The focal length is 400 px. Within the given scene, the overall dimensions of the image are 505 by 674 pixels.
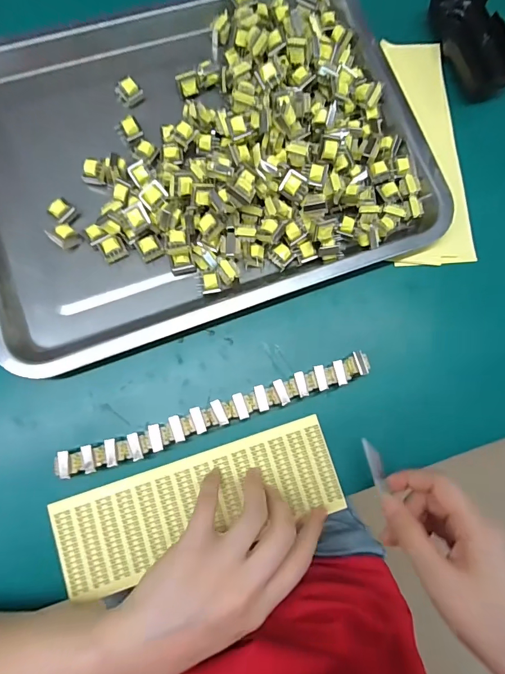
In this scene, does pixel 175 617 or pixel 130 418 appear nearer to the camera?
pixel 175 617

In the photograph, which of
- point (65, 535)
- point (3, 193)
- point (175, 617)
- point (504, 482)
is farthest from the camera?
point (504, 482)

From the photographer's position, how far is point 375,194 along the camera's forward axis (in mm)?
342

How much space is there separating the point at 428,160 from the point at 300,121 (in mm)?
116

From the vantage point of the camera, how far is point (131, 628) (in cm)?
22.9

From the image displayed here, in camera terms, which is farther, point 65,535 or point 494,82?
point 494,82

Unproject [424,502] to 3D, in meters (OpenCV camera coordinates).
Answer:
(0.125, 0.120, 0.285)

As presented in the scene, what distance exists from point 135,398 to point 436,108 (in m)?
0.372

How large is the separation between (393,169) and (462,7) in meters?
0.192

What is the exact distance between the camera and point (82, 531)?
301 mm

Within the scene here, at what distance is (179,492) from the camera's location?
1.012 feet

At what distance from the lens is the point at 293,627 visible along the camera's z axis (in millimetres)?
346

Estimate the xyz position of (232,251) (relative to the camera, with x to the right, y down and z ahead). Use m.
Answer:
(-0.016, -0.070, 0.326)

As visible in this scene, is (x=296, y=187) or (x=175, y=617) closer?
(x=175, y=617)

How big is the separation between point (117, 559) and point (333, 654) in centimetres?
19.3

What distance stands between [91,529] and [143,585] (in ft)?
0.265

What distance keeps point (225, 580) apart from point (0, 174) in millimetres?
356

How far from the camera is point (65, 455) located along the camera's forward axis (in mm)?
291

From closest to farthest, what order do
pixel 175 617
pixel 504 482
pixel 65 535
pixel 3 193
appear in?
1. pixel 175 617
2. pixel 65 535
3. pixel 3 193
4. pixel 504 482

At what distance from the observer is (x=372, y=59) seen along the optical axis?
1.194 ft

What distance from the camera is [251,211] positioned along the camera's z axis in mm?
332

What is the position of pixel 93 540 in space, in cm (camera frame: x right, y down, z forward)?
(-11.9, 15.2, 30.0)

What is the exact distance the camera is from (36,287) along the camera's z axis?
1.081ft
